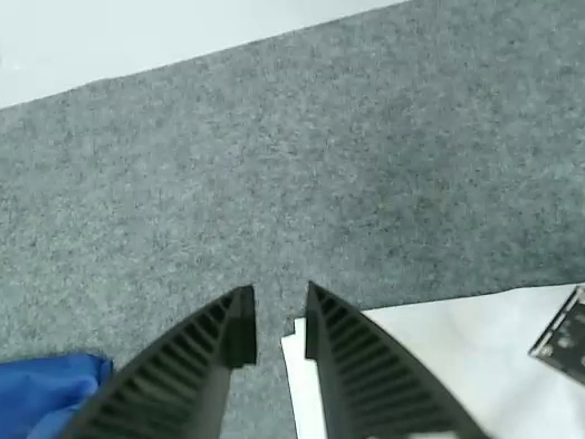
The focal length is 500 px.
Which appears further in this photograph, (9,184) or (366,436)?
(9,184)

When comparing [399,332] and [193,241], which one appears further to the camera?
[193,241]

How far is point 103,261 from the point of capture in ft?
1.159

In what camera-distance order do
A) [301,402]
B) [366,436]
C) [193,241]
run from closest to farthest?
[366,436]
[301,402]
[193,241]

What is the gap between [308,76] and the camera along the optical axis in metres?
0.387

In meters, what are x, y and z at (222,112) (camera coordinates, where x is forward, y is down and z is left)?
(0.385, -0.082, 0.054)

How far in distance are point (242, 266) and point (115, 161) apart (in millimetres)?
132

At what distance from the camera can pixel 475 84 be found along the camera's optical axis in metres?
0.369

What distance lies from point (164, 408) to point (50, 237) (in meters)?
0.316

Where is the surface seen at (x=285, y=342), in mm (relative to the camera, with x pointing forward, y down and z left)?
(321, 78, 5)

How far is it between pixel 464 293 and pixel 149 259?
0.211 meters

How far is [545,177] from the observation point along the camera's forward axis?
34.0 centimetres

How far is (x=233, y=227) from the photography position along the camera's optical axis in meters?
0.352

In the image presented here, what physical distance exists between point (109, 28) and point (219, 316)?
12.40 inches

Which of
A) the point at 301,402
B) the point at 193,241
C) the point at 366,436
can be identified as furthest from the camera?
the point at 193,241

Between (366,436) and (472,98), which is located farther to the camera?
(472,98)

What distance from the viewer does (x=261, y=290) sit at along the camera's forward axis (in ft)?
1.096

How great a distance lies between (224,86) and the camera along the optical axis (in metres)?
0.392

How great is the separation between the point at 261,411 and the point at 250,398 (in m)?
0.010

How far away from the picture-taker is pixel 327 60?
1.279 feet

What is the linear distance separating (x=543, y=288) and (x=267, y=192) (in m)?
0.188

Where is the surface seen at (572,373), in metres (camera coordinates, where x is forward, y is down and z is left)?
(0.298, 0.090, -0.163)

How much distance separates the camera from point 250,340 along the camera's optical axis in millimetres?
123
